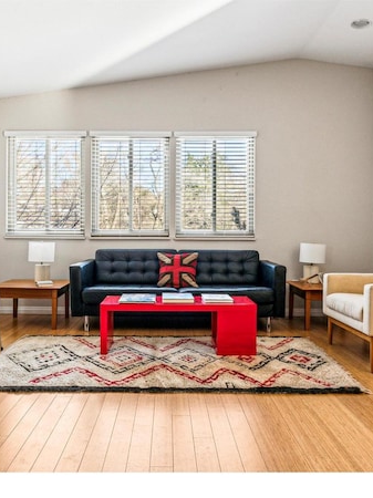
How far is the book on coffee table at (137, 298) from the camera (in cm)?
369.9
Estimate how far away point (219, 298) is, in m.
3.72
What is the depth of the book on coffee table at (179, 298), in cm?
369.1
